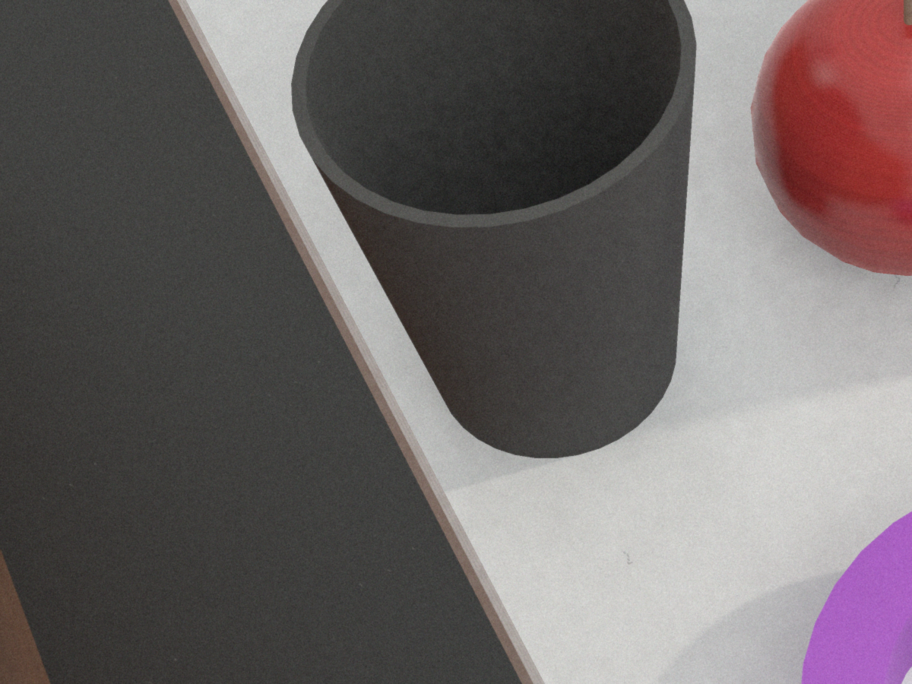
Q: The cup @ (505, 134) is how far from pixel (609, 206)?
a: 6.0 cm
b: 8.6 cm
A: b: 8.6 cm
Q: how far is it pixel (416, 240) to pixel (812, 129)
a: 10.4 cm
b: 4.8 cm
A: a: 10.4 cm
Q: depth of the cup @ (505, 134)
a: 97.3 cm
b: 52.1 cm
A: b: 52.1 cm
Q: Which one is closer to the lens, pixel (169, 128) or pixel (609, 206), in this image?
a: pixel (609, 206)
b: pixel (169, 128)
A: a: pixel (609, 206)
Q: Any idea how far pixel (500, 93) is from pixel (650, 128)?
a: 2.0 cm
b: 3.7 cm
A: b: 3.7 cm
Q: Is pixel (416, 240) more than 80 cm from where the picture was taken?
a: Yes
b: No
A: b: No
Q: Kindly provide the distance between pixel (169, 128) and pixel (62, 556).
a: 38.0 cm
b: 23.1 cm
A: a: 38.0 cm
Q: please estimate depth for pixel (62, 556)
a: 157.5 cm
b: 434.0 cm
c: 720.6 cm
d: 261.4 cm
A: a: 157.5 cm
